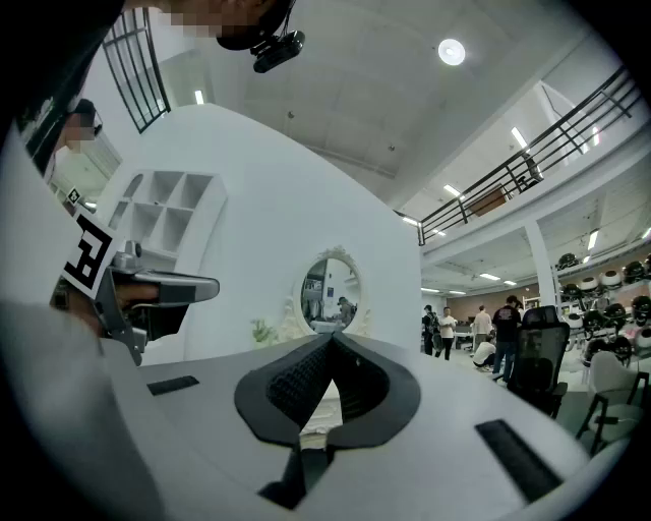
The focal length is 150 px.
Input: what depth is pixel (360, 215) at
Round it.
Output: about 135 centimeters
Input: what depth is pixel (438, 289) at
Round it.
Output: about 497 centimeters
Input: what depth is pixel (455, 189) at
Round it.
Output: about 385 centimeters
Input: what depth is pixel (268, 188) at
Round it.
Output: about 117 centimeters
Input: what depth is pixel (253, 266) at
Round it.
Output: about 98 centimeters
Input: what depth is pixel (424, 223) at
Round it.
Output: about 382 centimeters
